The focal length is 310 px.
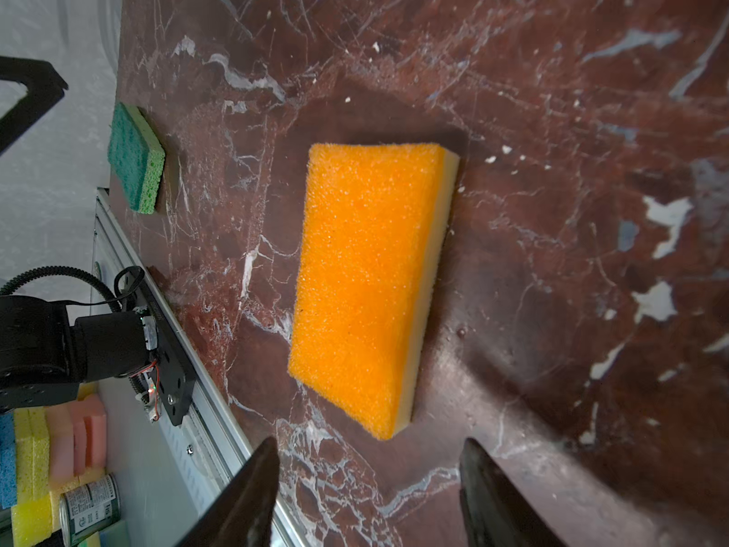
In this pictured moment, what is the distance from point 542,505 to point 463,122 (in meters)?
0.14

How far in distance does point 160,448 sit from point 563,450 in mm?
429

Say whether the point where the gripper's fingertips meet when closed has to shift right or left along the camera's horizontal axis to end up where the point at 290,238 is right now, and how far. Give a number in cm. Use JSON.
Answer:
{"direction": "left", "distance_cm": 4.7}

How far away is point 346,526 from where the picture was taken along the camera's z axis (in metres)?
0.18

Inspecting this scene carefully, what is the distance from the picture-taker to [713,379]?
0.08 m

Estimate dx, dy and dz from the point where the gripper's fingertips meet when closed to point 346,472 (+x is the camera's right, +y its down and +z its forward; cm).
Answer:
(-0.9, 5.6, 8.2)

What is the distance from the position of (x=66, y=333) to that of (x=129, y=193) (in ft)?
0.48

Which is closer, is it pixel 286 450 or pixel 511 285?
pixel 511 285

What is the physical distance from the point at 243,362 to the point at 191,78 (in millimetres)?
240

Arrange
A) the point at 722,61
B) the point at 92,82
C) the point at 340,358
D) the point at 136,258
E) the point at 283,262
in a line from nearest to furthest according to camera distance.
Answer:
the point at 722,61 < the point at 340,358 < the point at 283,262 < the point at 136,258 < the point at 92,82

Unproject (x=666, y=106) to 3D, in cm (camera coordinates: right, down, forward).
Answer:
(8.6, -4.5, 8.8)

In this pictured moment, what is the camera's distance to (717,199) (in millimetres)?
83

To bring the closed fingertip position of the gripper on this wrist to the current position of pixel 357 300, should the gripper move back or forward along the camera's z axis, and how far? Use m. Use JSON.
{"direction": "forward", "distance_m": 0.045}

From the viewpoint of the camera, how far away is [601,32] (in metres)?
0.10

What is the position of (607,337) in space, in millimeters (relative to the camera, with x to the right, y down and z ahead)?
(78, 19, 98)

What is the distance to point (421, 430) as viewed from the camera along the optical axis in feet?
0.47

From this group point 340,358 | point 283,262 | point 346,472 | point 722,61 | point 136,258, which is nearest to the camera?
point 722,61

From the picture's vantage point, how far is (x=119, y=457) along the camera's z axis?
49.4 cm

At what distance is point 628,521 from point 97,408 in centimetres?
73.0

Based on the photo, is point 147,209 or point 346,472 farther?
point 147,209

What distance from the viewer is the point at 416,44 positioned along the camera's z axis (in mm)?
137

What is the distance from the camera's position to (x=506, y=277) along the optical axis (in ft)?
0.38

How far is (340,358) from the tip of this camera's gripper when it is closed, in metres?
0.06

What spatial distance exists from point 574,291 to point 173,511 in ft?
1.48

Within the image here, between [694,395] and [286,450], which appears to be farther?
[286,450]

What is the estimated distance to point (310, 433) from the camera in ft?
0.64

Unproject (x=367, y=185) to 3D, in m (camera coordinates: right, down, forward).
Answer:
(0.001, -0.035, 0.132)
